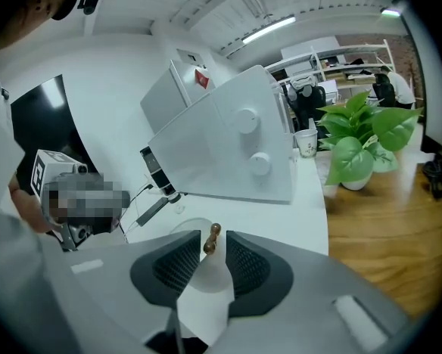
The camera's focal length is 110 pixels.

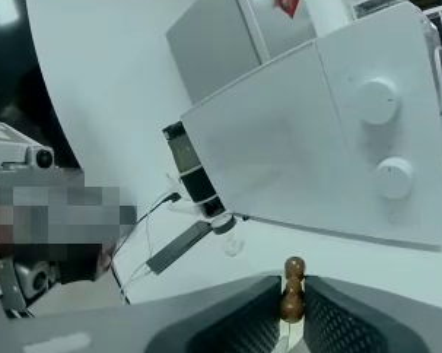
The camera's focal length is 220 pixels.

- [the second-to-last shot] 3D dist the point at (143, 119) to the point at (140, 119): 30 millimetres
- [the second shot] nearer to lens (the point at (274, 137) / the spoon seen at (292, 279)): The spoon seen at (292, 279)
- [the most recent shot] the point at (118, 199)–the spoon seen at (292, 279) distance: 1045 millimetres
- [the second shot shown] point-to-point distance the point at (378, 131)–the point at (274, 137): 140 millimetres
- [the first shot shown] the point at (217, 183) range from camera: 303 millimetres
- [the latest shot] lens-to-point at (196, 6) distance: 838 millimetres
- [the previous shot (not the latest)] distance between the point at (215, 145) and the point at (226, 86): 114 millimetres
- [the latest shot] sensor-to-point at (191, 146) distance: 542 millimetres
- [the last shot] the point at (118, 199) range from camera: 1021 millimetres
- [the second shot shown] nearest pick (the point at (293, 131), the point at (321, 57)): The point at (321, 57)
